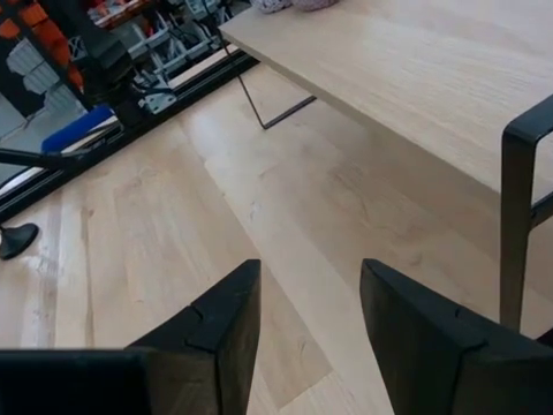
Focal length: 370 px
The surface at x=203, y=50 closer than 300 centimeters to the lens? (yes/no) Yes.
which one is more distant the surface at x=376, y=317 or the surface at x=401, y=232 surface at x=401, y=232
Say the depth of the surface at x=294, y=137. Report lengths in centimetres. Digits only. 48.4
